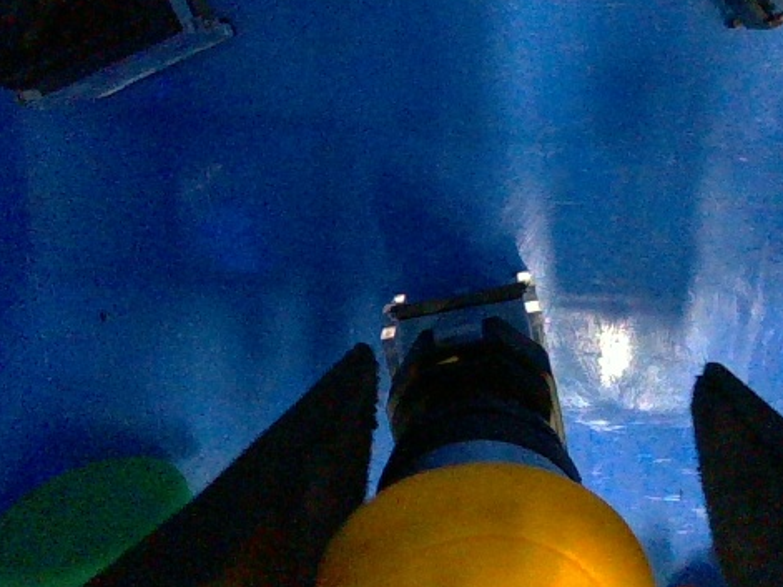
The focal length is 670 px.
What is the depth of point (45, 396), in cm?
14.3
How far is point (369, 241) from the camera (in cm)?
13.6
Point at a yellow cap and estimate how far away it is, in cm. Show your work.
Pixel: (487, 537)
Endpoints: (334, 539), (635, 539)
Apparent span = 635 - 334 = 301 px
Real span ≈ 3.1 cm
Distance from the camera = focal length · real span / apparent span = 670 · 3.1 / 301 = 6.9 cm
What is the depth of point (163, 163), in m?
0.13
